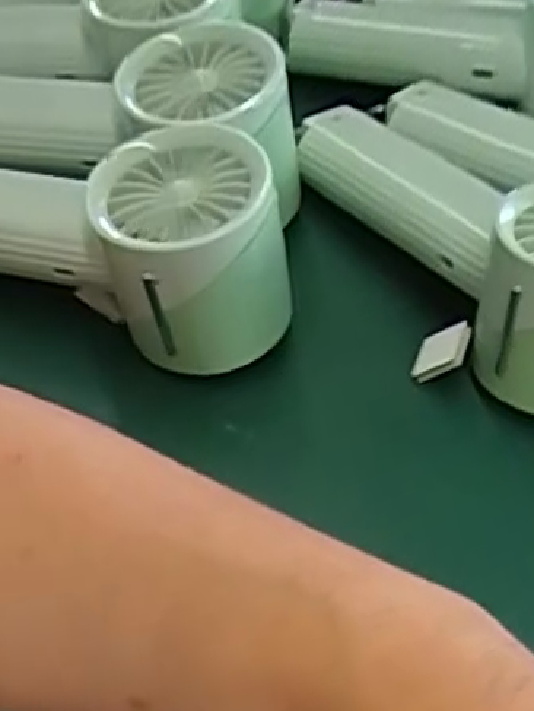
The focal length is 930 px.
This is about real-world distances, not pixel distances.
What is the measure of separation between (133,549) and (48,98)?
0.239 metres

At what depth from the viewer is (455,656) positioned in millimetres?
194

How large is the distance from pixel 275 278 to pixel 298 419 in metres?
0.054

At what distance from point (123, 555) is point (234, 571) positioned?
0.027 meters

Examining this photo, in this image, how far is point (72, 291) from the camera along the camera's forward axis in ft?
1.167

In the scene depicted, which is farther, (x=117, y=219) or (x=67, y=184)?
(x=67, y=184)

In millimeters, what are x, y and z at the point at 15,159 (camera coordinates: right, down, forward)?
(-95, -72, 377)

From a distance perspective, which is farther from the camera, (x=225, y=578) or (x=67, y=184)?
(x=67, y=184)

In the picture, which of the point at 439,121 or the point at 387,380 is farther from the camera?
the point at 439,121

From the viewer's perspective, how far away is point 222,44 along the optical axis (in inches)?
14.67

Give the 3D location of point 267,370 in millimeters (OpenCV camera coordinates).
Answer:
(0, 6, 350)

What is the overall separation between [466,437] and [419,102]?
0.523ft

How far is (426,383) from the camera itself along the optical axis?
13.84 inches

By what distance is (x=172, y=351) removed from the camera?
1.103 feet

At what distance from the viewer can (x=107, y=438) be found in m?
0.247

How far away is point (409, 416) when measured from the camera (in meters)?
0.353

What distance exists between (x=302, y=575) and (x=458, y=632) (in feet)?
0.123

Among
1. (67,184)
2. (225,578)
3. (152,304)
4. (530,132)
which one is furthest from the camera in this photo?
(530,132)

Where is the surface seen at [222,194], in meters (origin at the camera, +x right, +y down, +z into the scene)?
(-0.014, -0.051, 0.321)

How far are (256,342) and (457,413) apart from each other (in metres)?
0.080

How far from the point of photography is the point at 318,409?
35.1 centimetres

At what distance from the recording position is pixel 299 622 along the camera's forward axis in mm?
195

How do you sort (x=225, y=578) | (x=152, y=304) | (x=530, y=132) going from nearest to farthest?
(x=225, y=578) < (x=152, y=304) < (x=530, y=132)
